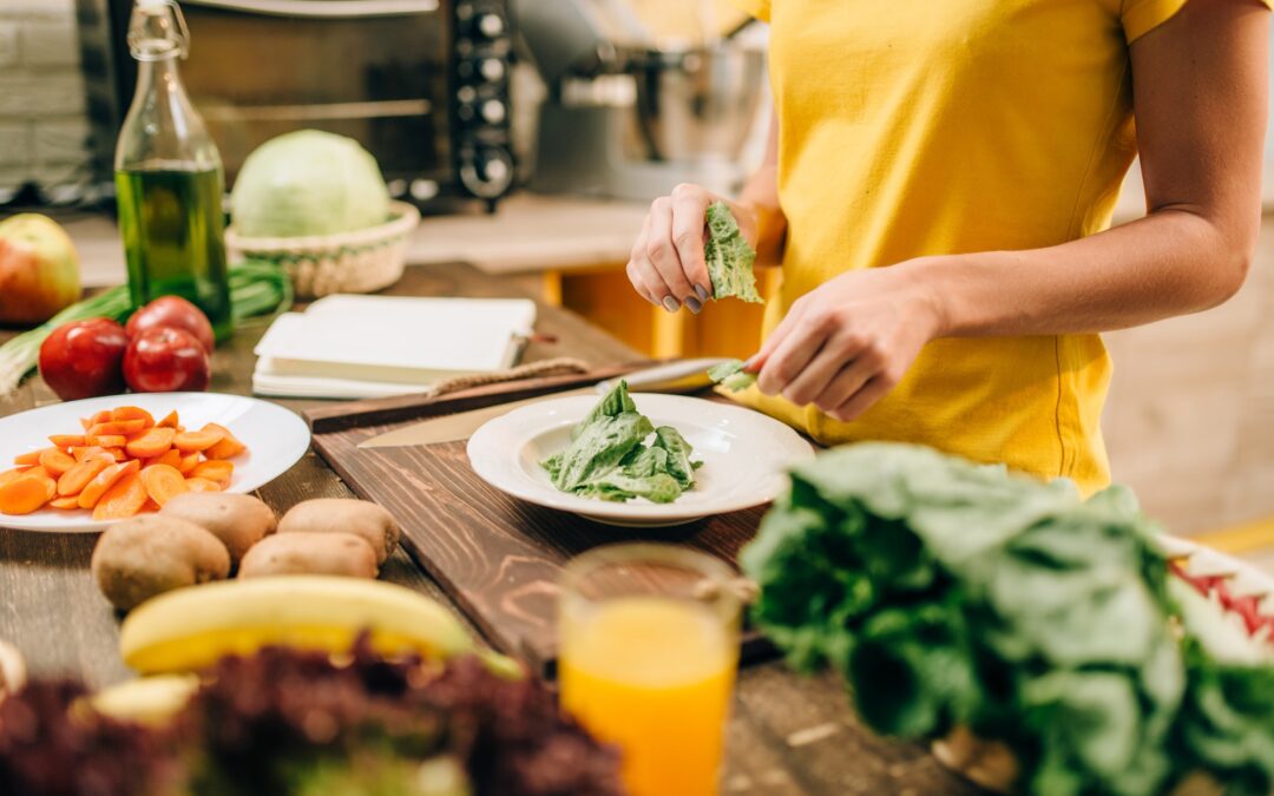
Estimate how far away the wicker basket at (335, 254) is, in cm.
189.2
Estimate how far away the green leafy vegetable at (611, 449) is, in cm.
106.7
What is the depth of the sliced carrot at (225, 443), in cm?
116.2
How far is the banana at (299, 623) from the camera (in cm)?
68.7
